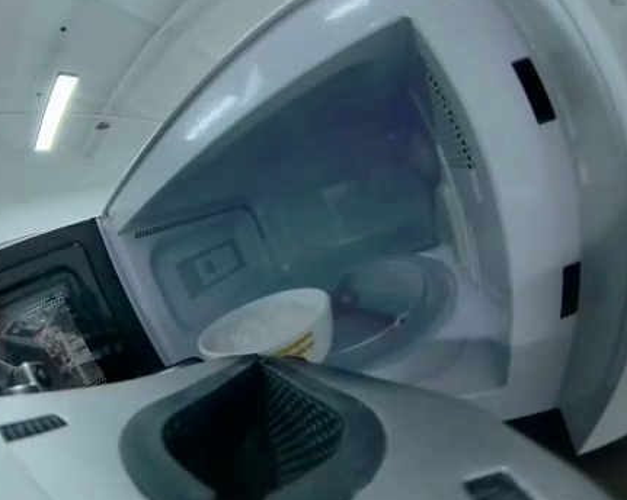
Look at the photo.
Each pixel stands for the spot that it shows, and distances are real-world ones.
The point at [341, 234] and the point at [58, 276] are 39cm apart.
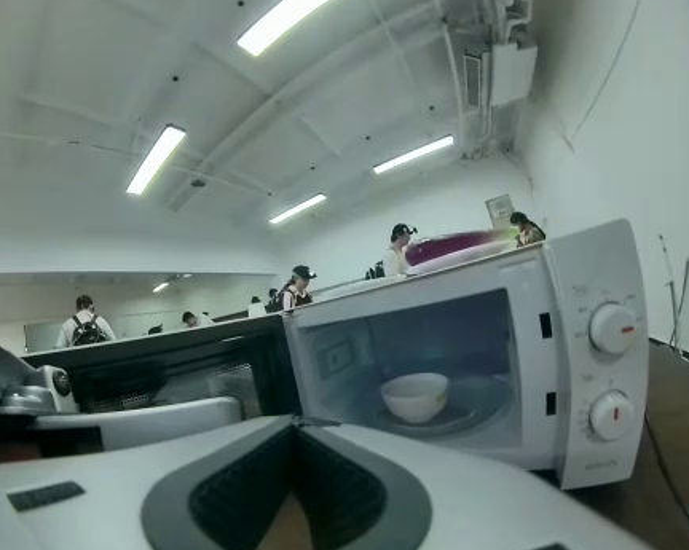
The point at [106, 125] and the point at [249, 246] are 335cm apart.
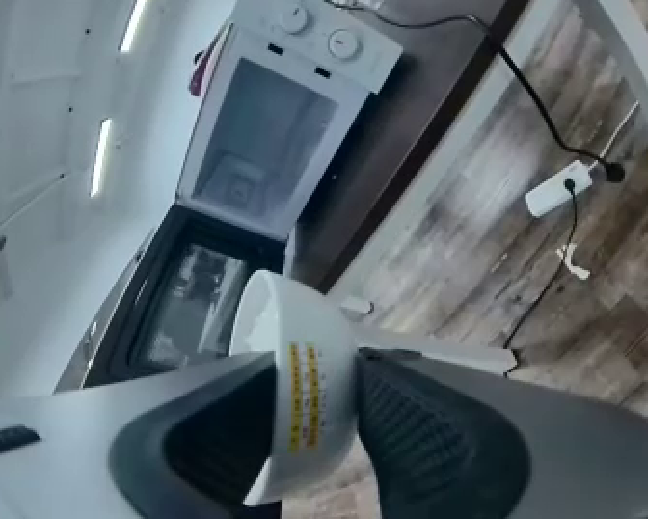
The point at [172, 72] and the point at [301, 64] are 456cm apart.
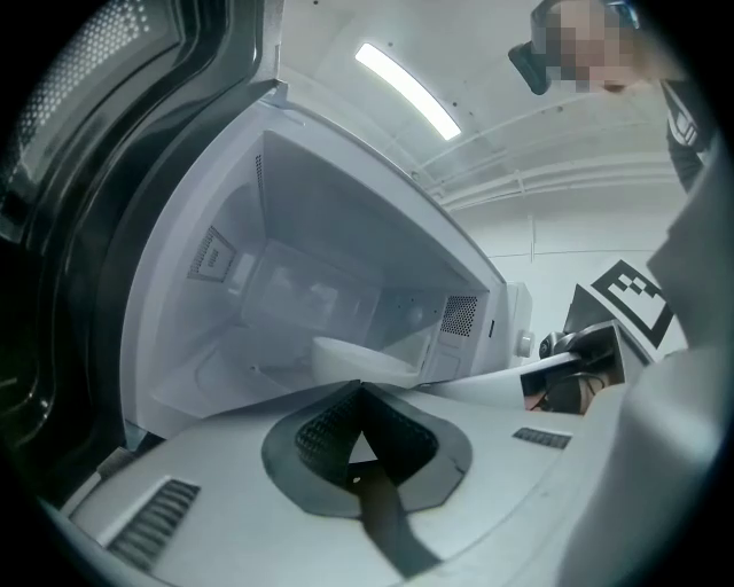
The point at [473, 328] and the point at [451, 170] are 301cm apart.
